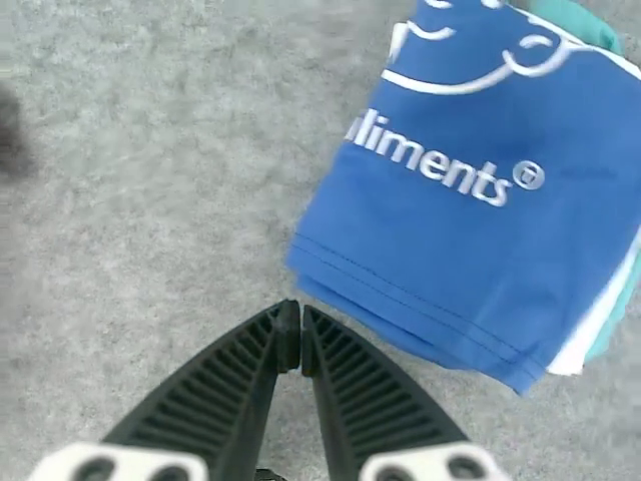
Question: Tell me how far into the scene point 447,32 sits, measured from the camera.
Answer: Around 21.1 centimeters.

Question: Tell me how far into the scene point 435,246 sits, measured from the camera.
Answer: Around 22.2 centimeters.

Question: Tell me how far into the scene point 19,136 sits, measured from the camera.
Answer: Around 24.7 centimeters.

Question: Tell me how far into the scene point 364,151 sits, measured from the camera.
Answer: Around 23.0 centimeters.

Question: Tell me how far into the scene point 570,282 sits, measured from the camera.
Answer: Around 21.6 centimeters.

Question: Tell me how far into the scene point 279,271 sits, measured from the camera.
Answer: Around 26.8 centimeters.

